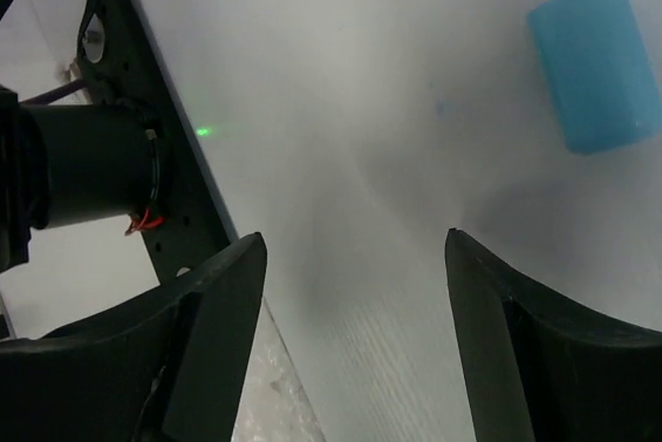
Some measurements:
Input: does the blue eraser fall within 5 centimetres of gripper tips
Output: no
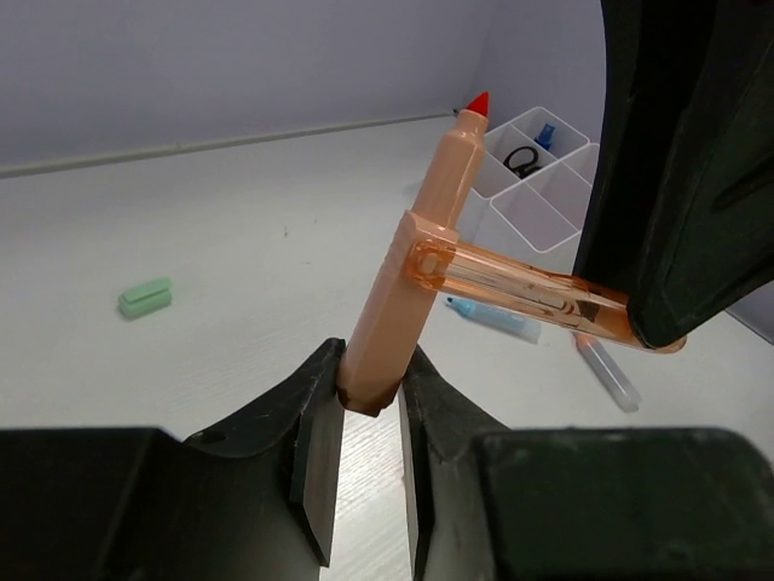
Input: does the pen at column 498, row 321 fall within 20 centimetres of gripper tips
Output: no
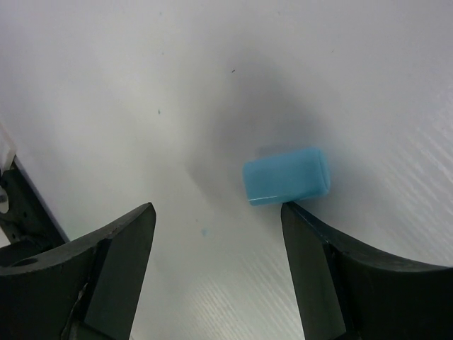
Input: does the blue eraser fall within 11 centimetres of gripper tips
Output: yes
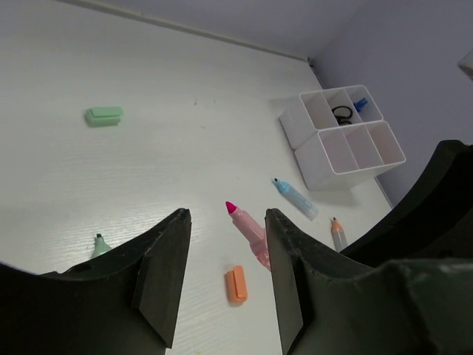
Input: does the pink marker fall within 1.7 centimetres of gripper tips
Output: no
